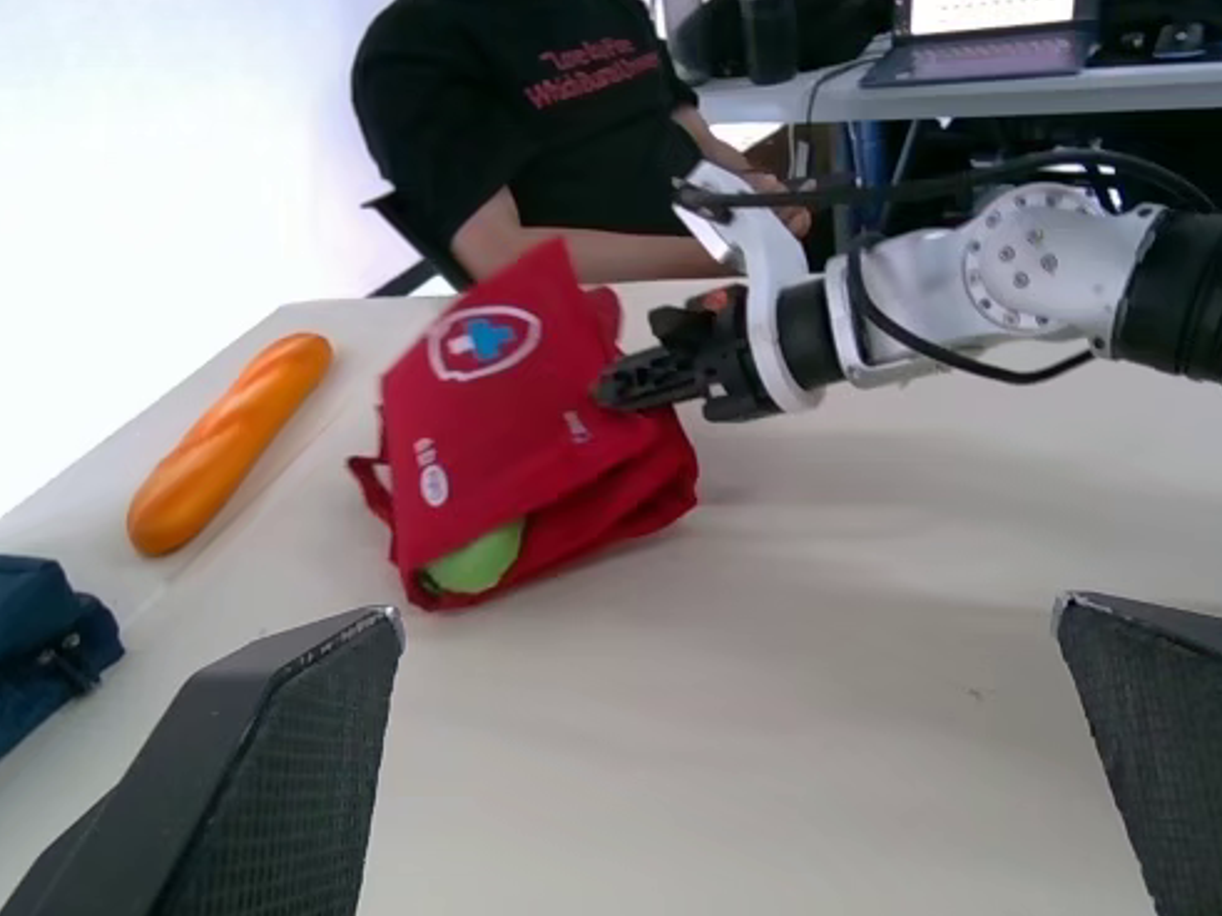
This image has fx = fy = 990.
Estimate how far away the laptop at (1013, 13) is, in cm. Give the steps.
Real size ≈ 26.5 cm
Endpoints: (897, 13), (1096, 13)
Apparent size = 1096 − 897 = 199 px
Depth = focal length × real size / apparent size = 990 × 26.5 / 199 = 131.8 cm
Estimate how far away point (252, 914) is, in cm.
6.7
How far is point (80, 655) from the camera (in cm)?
48.8
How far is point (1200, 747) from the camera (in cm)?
7.9
